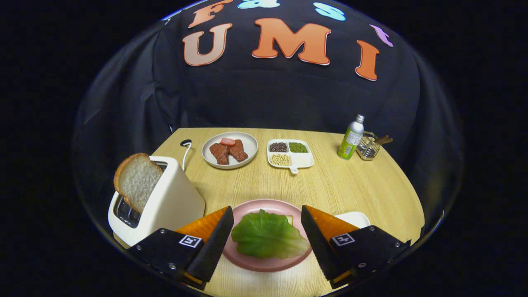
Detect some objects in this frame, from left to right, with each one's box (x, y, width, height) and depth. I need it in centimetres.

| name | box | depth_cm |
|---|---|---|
| white round plate | [202, 132, 56, 37] | 51.1 |
| brown meat piece | [209, 143, 20, 22] | 43.5 |
| brown meat piece | [229, 139, 19, 23] | 46.2 |
| white divided dish | [266, 139, 48, 35] | 44.9 |
| white divided dish | [335, 211, 36, 18] | 25.5 |
| green spray bottle | [337, 114, 27, 46] | 41.3 |
| metal wire basket | [356, 131, 25, 29] | 46.1 |

